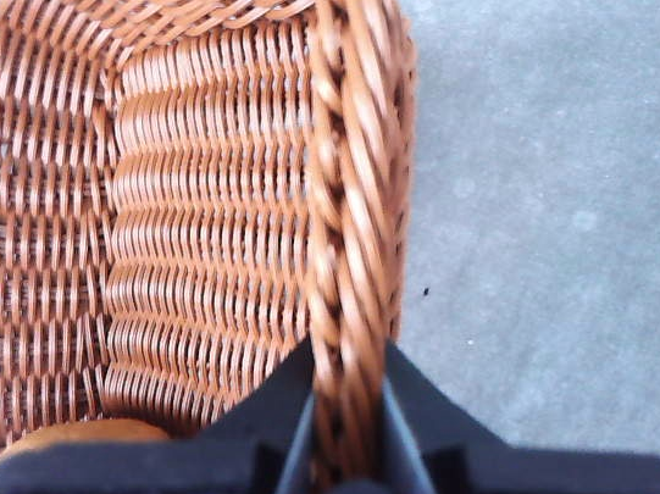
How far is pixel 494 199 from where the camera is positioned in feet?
0.938

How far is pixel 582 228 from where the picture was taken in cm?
26.4

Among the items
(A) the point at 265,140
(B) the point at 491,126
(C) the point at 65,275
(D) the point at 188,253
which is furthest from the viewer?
(B) the point at 491,126

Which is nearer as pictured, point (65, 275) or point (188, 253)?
point (188, 253)

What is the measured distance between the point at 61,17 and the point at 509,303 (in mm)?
230

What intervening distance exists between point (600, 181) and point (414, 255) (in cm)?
10.0

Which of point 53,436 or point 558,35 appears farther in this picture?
point 558,35

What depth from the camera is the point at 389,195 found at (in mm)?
103

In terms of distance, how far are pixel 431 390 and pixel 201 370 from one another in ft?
0.409

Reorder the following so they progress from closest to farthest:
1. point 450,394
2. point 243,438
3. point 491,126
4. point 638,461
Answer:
point 638,461, point 243,438, point 450,394, point 491,126

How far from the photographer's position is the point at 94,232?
23.9cm

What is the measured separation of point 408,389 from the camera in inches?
3.84

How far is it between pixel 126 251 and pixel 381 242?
0.542ft

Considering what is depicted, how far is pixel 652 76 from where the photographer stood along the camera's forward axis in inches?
10.49

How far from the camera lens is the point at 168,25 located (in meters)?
0.205

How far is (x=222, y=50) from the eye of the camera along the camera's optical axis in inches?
7.86

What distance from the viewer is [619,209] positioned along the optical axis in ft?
0.851

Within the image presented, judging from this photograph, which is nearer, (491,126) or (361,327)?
(361,327)

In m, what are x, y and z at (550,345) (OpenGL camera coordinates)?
(0.105, -0.047, -0.259)

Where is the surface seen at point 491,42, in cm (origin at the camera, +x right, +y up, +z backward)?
(9.1, 11.6, -30.7)

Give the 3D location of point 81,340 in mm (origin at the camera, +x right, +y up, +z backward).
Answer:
(-104, -39, -237)

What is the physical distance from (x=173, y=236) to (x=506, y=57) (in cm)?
20.6

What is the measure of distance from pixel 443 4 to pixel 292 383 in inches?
11.56
